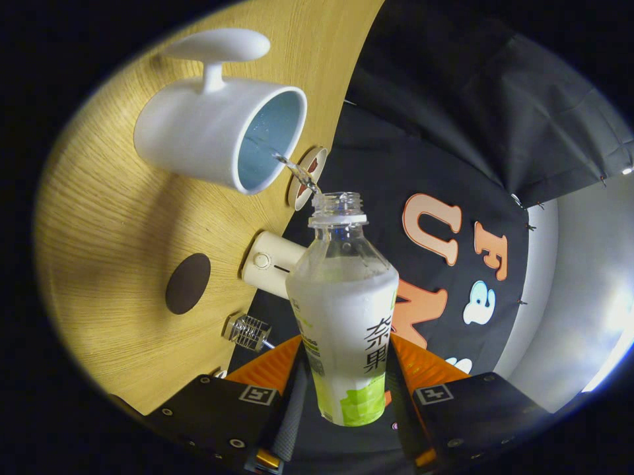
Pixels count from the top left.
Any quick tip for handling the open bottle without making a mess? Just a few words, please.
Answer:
Grip gently; don't squeeze.
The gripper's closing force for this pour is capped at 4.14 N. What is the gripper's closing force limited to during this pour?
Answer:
The closing force is limited to 4.14 N.
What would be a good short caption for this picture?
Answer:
Gripper pouring into a mug
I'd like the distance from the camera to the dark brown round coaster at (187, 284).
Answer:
approx. 22.5 centimetres
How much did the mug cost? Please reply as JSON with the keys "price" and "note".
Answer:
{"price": null, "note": "The photo can't show what the mug cost."}
